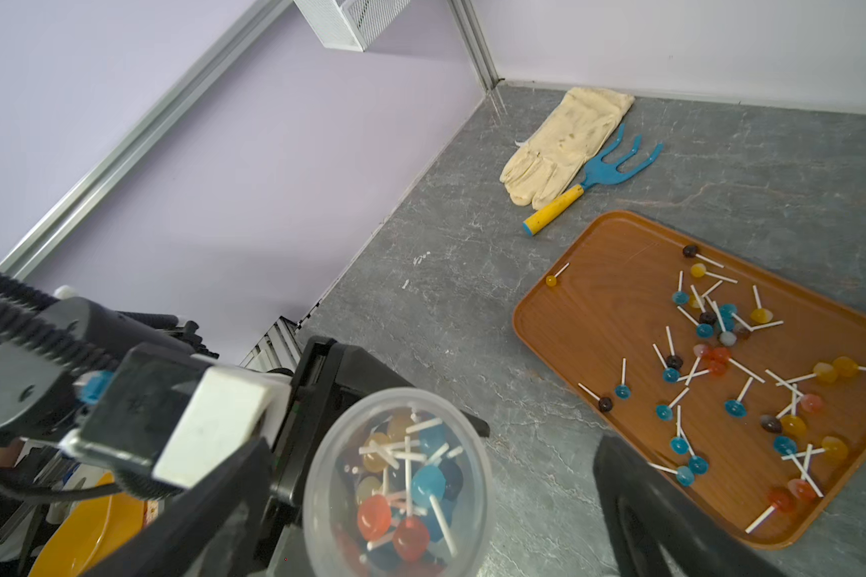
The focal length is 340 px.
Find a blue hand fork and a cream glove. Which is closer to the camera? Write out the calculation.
Blue hand fork: pixel (603, 172), depth ≈ 51.8 cm
Cream glove: pixel (543, 166), depth ≈ 57.7 cm
Depths: 51.8 < 57.7
Closer to the camera: blue hand fork
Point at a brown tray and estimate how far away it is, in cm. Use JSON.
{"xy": [593, 321], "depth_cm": 42.3}
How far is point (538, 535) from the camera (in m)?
0.350
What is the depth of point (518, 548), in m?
0.353
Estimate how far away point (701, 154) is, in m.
0.462
